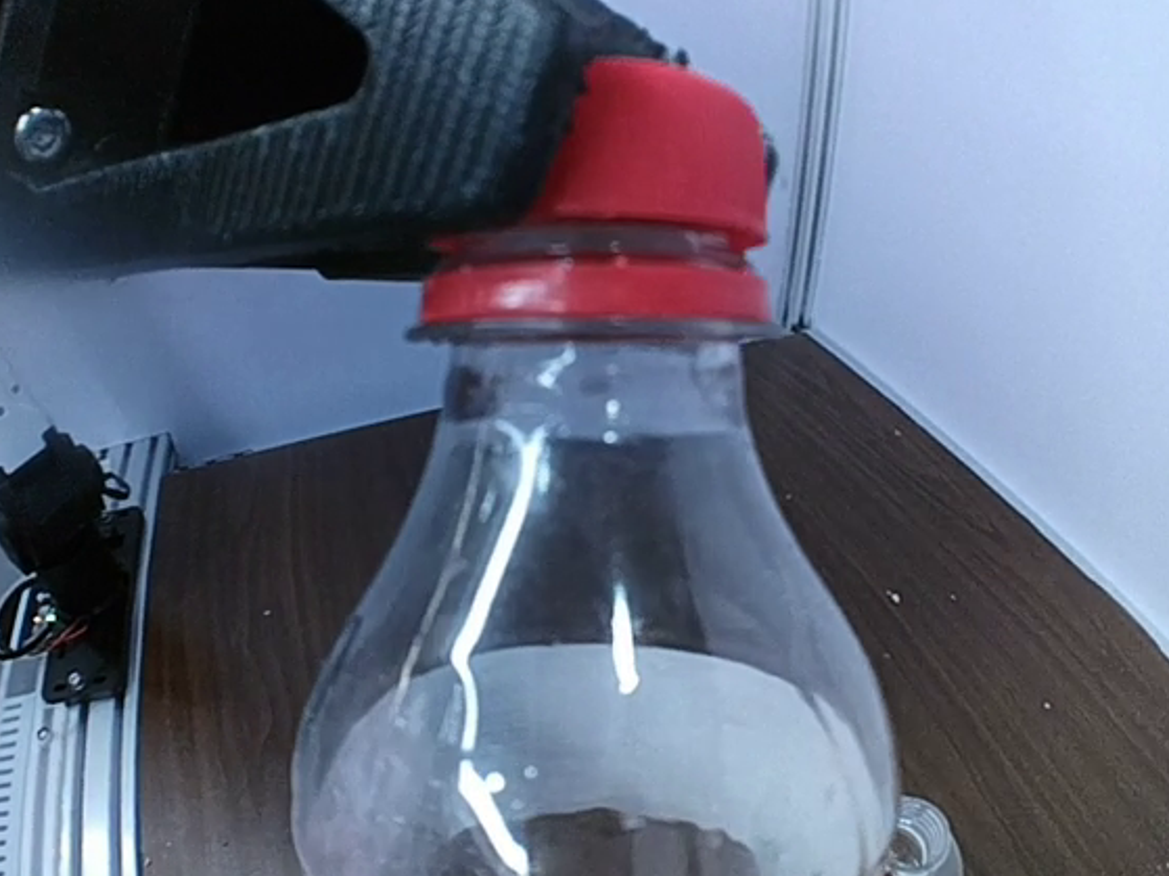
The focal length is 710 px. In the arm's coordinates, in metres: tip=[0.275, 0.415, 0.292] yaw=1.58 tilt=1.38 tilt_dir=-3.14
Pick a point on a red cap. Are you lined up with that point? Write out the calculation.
Red cap: at (666, 145)
Going straight down, the gripper lands at: (600, 822)
Gap right in the picture ~ 0.004 m
Gap up in the picture ~ 0.008 m
Picture right, in the arm's axes = (cos(yaw), sin(yaw)) = (cos(1.58), sin(1.58)) = (-0.009, 1.000)
Picture up, in the arm's axes = (-sin(yaw), cos(yaw)) = (-1.000, -0.009)
Move = gap right * picture right + gap up * picture up = 0.004 * (-0.009, 1.000) + 0.008 * (-1.000, -0.009) = (-0.008, 0.004) m
New position = tip + move = (0.275, 0.415) + (-0.008, 0.004) = (0.267, 0.419) m
Distance to move = sqrt((-0.008)**2 + 0.004**2) = 0.009 m
Lined up (within 0.02 m)? 0.009 < 0.02, so yes
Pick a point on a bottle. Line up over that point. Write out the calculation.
Bottle: at (594, 728)
Going straight down, the gripper lands at: (600, 822)
Gap right in the picture ~ -0.001 m
Gap up in the picture ~ -0.012 m, after correcting for the viewing angle (in raw pixels, the point is above the landing spot)
Picture right, in the arm's axes = (cos(yaw), sin(yaw)) = (cos(1.58), sin(1.58)) = (-0.009, 1.000)
Picture up, in the arm's axes = (-sin(yaw), cos(yaw)) = (-1.000, -0.009)
Move = gap right * picture right + gap up * picture up = -0.001 * (-0.009, 1.000) + (-0.012) * (-1.000, -0.009) = (0.012, -0.001) m
New position = tip + move = (0.275, 0.415) + (0.012, -0.001) = (0.287, 0.414) m
Distance to move = sqrt(0.012**2 + (-0.001)**2) = 0.012 m
Lined up before moving (within 0.02 m)? 0.012 < 0.02, so yes
